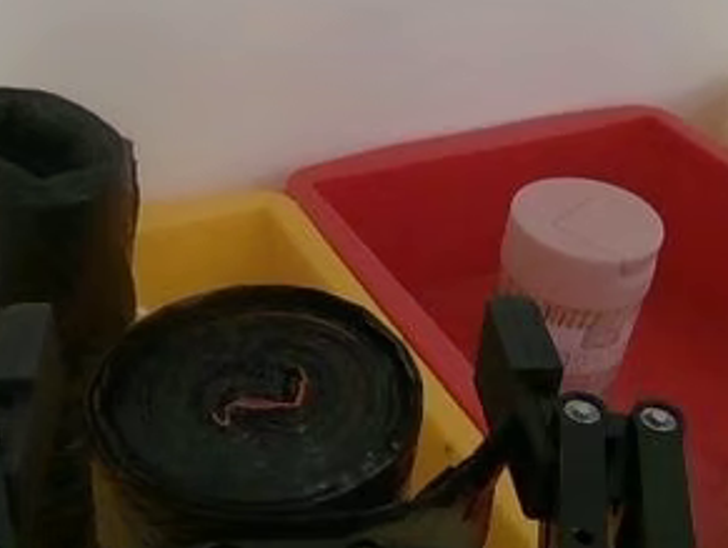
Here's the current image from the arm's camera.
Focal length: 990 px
Input: Estimate depth: the bag @ column 253, row 426. I need it in cm. Leave out the unit.
Output: 13.5
Input: how far between pixel column 471, row 56 and the bag @ column 253, row 426
I need it in cm. Leave out the unit.
Output: 29.7
Input: Looking at this photo, is pixel column 624, row 329 or pixel column 459, row 233 farther from where the picture was taken?
Output: pixel column 459, row 233
Input: Distance of pixel column 519, row 138 from the lens (cm)? Leave out the unit.
Output: 42.2
Input: What is the Euclidean distance between pixel column 669, row 424 and pixel column 566, row 226 (cm)? Leave out the unit.
Output: 19.7
Input: does pixel column 471, row 56 sit closer to the lens than pixel column 669, row 424 does
(Y/N)
Output: N
Input: Tell me the distance from the viewpoint to pixel column 171, row 346. I need it in cm. Leave out the unit.
Output: 14.7
